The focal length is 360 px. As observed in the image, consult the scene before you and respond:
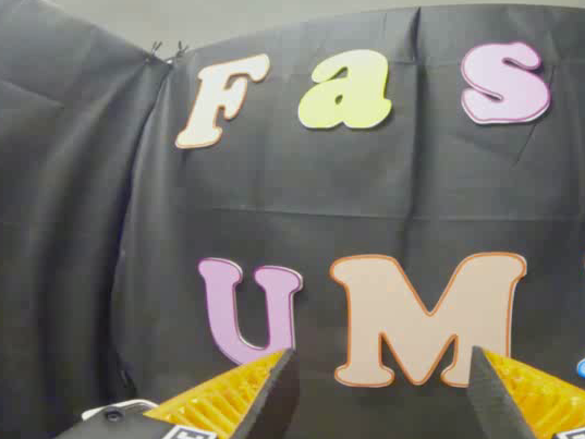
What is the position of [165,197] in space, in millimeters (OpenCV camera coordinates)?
(-360, -65, 954)

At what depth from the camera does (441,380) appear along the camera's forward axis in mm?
553

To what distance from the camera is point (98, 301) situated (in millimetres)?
880

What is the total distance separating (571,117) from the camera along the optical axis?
0.50 m

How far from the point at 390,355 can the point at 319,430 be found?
27.9 cm

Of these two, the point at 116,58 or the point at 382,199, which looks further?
the point at 116,58

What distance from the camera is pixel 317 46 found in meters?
0.85

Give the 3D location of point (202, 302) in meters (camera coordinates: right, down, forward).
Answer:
(-0.232, 0.229, 0.847)

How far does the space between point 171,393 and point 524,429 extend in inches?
39.75

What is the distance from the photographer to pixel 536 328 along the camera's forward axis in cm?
48.5

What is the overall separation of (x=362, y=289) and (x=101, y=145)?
0.90 meters

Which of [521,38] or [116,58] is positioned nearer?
[521,38]

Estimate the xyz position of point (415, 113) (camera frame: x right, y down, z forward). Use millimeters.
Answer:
(241, -249, 665)

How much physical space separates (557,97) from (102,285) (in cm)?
122.9

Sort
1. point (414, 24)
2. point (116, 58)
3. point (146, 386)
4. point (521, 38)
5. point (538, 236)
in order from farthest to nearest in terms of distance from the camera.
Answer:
point (116, 58), point (146, 386), point (414, 24), point (521, 38), point (538, 236)

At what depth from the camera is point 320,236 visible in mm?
709

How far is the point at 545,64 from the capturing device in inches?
21.59

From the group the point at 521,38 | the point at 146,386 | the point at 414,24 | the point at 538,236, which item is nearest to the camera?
the point at 538,236

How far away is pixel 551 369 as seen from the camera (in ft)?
1.49

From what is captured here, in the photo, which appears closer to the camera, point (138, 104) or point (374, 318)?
point (374, 318)

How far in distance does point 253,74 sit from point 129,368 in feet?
3.34

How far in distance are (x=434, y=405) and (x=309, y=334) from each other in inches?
11.56

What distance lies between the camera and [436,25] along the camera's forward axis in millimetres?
692
